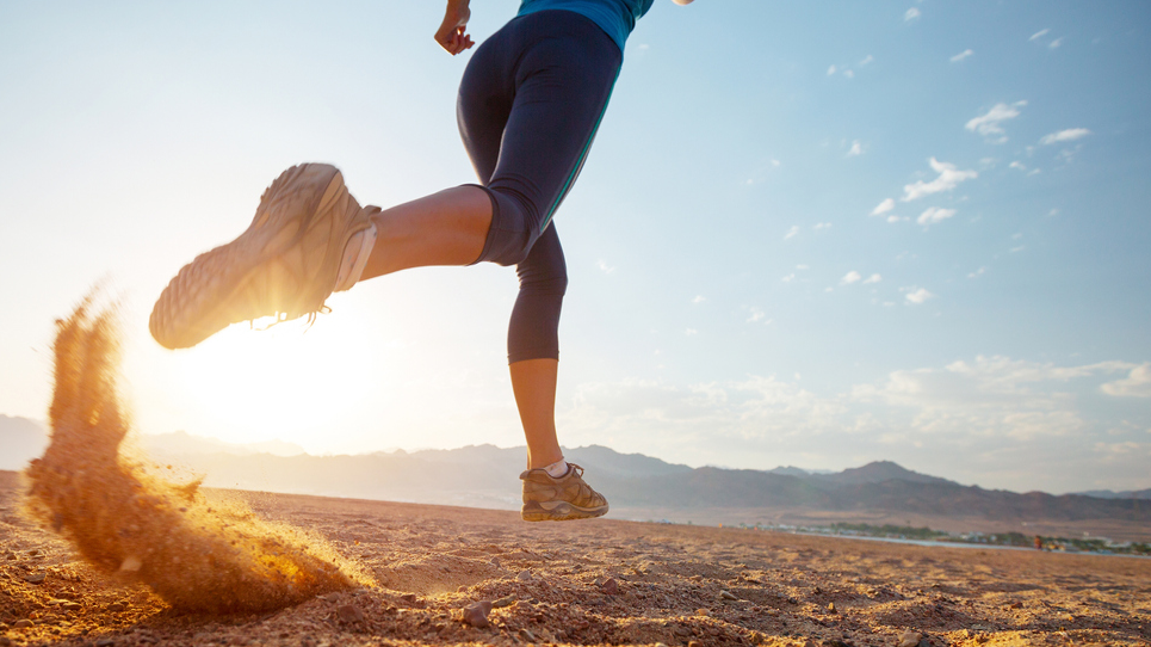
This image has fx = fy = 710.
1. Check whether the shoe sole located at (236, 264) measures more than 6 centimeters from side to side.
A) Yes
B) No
A
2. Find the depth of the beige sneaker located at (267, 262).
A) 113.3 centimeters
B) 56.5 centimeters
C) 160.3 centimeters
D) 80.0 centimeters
D
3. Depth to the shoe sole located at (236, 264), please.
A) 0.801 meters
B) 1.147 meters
A
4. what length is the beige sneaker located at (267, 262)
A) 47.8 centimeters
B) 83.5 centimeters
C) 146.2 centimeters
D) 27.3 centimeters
D
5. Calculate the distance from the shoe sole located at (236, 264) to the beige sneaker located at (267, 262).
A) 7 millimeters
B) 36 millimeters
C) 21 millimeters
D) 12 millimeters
B
